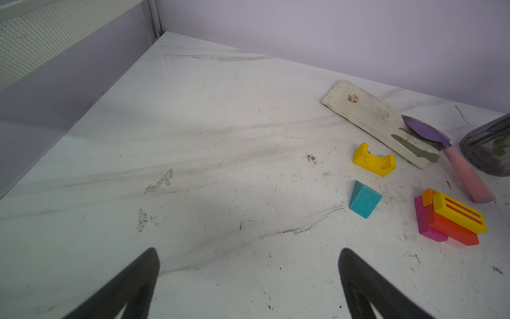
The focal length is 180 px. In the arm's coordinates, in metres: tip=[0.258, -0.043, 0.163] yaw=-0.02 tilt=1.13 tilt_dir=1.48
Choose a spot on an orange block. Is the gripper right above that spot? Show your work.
Orange block: pixel (436, 222)
Where the gripper would land: (231, 286)
Error right in the picture ≈ 0.288 m
Error up in the picture ≈ 0.068 m
Picture right, in the arm's axes = (cos(yaw), sin(yaw)) = (cos(-0.02), sin(-0.02)) = (1.000, -0.020)
Picture up, in the arm's axes = (-sin(yaw), cos(yaw)) = (0.020, 1.000)
Move = error right × picture right + error up × picture up = 0.288 × (1.000, -0.020) + 0.068 × (0.020, 1.000) = (0.289, 0.062) m
Goal = tip + move = (0.258, -0.043) + (0.289, 0.062) = (0.547, 0.019) m
Length of the move = √(0.289² + 0.062²) = 0.296 m
Lined up (within 0.02 m)? 0.296 ≥ 0.02, so no
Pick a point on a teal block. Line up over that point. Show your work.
Teal block: pixel (365, 198)
Where the gripper would land: (231, 286)
Error right in the picture ≈ 0.198 m
Error up in the picture ≈ 0.102 m
Picture right, in the arm's axes = (cos(yaw), sin(yaw)) = (cos(-0.02), sin(-0.02)) = (1.000, -0.020)
Picture up, in the arm's axes = (-sin(yaw), cos(yaw)) = (0.020, 1.000)
Move = error right × picture right + error up × picture up = 0.198 × (1.000, -0.020) + 0.102 × (0.020, 1.000) = (0.200, 0.098) m
Goal = tip + move = (0.258, -0.043) + (0.200, 0.098) = (0.458, 0.055) m
Length of the move = √(0.200² + 0.098²) = 0.223 m
Lined up to begin with (within 0.02 m)? 0.223 ≥ 0.02, so no
